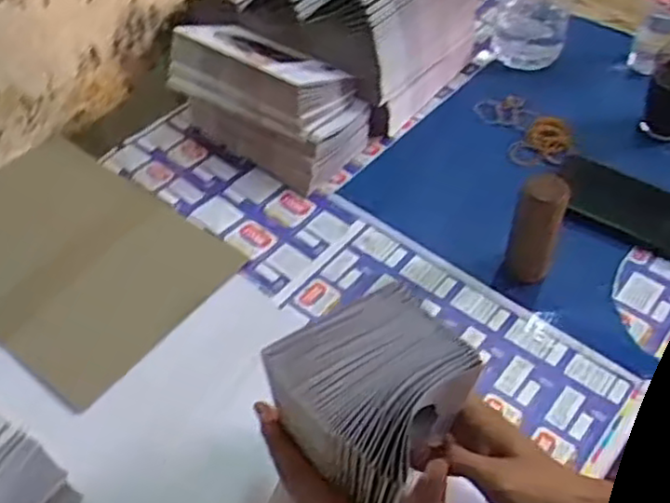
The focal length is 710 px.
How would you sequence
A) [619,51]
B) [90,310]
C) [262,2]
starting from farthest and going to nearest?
[619,51], [262,2], [90,310]

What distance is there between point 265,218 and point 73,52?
29.5 cm

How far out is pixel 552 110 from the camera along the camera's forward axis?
0.81 meters

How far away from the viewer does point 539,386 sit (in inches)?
23.29

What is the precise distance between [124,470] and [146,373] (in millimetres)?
90

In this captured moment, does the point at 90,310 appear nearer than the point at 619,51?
Yes

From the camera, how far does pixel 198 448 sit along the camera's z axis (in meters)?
0.57

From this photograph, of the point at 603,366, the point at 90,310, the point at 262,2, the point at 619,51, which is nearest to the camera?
the point at 603,366

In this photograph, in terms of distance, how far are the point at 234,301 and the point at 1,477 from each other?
24.7cm

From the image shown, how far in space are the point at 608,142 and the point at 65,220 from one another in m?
0.59

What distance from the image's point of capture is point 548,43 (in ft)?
2.73

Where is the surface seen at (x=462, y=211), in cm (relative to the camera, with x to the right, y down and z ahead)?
(12.8, -4.0, 70.9)

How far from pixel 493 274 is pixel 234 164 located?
302 mm

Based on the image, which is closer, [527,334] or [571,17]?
[527,334]

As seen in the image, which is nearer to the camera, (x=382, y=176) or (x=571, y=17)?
(x=382, y=176)

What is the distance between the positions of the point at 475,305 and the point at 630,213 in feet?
0.62

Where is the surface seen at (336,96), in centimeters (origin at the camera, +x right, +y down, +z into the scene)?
(0.1, -15.9, 73.0)

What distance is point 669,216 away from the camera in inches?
27.20

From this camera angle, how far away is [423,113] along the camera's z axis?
2.730 feet

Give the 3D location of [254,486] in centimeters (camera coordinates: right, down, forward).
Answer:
(-6.3, 18.4, 55.6)

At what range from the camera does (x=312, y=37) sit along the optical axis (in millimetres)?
747

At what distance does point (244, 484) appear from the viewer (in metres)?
0.56

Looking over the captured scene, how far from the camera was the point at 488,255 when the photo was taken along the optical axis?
67.9 centimetres
